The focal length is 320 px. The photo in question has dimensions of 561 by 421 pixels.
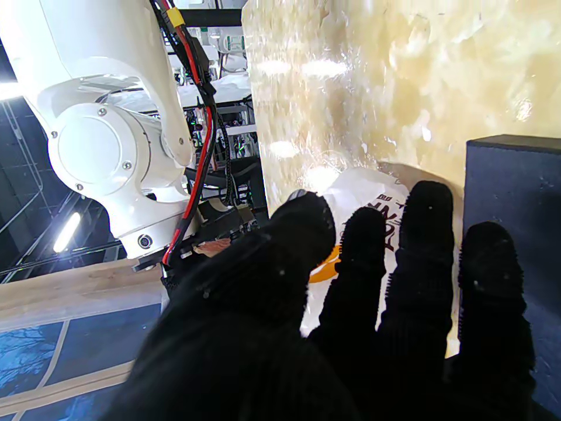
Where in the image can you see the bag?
[363,190]

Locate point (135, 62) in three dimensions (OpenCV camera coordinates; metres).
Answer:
(-0.109, -0.112, 0.256)

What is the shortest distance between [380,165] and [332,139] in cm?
11.2

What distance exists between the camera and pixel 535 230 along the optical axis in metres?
0.136

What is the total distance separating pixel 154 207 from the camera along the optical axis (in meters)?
0.288

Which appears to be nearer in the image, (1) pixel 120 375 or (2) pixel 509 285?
(2) pixel 509 285

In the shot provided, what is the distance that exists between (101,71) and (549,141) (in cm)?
28.9

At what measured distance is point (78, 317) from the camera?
35.21 inches

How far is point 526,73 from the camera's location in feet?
0.498

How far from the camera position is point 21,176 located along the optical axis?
4079 mm

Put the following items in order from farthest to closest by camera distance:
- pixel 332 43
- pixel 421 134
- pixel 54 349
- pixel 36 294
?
pixel 36 294 > pixel 54 349 > pixel 332 43 > pixel 421 134

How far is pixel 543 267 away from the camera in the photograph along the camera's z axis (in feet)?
0.445

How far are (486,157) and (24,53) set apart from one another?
1.024 feet

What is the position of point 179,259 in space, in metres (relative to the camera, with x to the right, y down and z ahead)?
(-0.091, 0.044, 0.299)

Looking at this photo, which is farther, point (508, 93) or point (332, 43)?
point (332, 43)

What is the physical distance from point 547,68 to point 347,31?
212mm

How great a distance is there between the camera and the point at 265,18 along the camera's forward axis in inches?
22.40

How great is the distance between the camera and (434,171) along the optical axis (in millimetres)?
230
